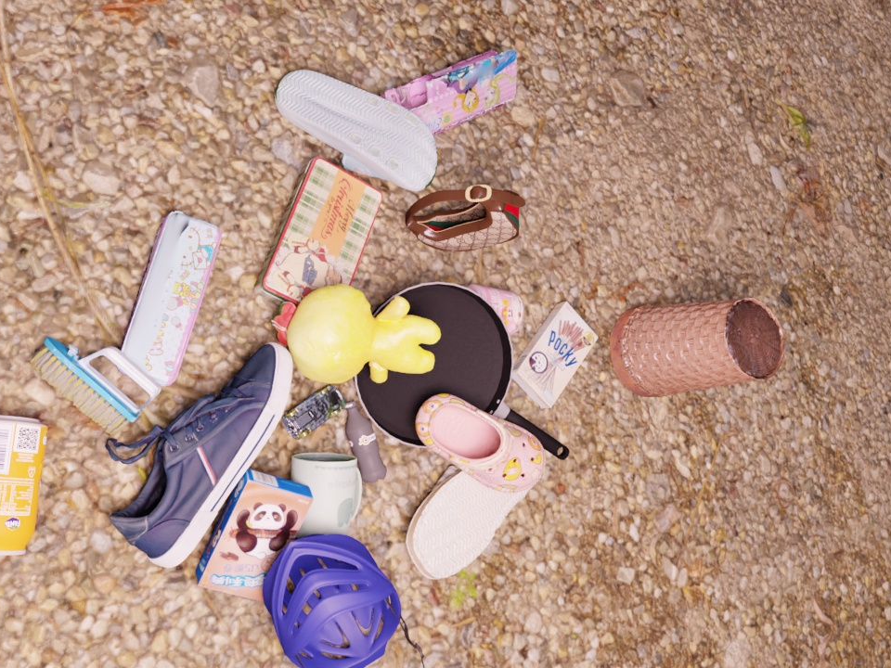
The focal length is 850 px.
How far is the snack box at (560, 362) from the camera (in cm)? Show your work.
Edge pixels: (581, 317), (527, 395)
Actual size parallel to the image plane ≈ 14.4 cm
Apparent size = sqrt((581 - 527)^2 + (395 - 317)^2) = 95 px
Distance = focal length * actual size / apparent size = 850 * 14.4 / 95 = 128.8 cm
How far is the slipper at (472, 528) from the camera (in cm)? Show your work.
Edge pixels: (418, 572), (526, 491)
Actual size parallel to the image plane ≈ 18.7 cm
Apparent size = sqrt((526 - 418)^2 + (572 - 491)^2) = 135 px
Distance = focal length * actual size / apparent size = 850 * 18.7 / 135 = 117.7 cm
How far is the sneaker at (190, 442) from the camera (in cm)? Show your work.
Edge pixels: (274, 342), (136, 547)
Actual size parallel to the image plane ≈ 29.0 cm
Apparent size = sqrt((274 - 136)^2 + (547 - 342)^2) = 247 px
Distance = focal length * actual size / apparent size = 850 * 29.0 / 247 = 99.8 cm
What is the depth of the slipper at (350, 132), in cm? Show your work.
Edge pixels: (275, 97), (437, 161)
Actual size parallel to the image plane ≈ 24.0 cm
Apparent size = sqrt((437 - 275)^2 + (161 - 97)^2) = 174 px
Distance = focal length * actual size / apparent size = 850 * 24.0 / 174 = 117.2 cm
